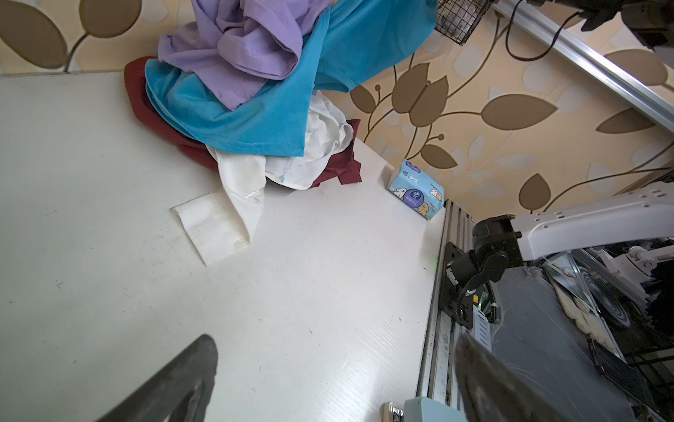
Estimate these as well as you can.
Give me the range from the camera to the cloth at x=254, y=121. A rough figure will do.
Roughly 345 millimeters
Measure how far pixel x=462, y=249 and the cloth at x=254, y=121 are from each other. A rough figure will do.
Roughly 542 millimeters
How much further from the camera does pixel x=420, y=78 appear to be than pixel x=219, y=387? A rough figure will do.
Roughly 421 millimeters
Between pixel x=116, y=350 and pixel x=287, y=319, what's closest to the camera?
Pixel x=116, y=350
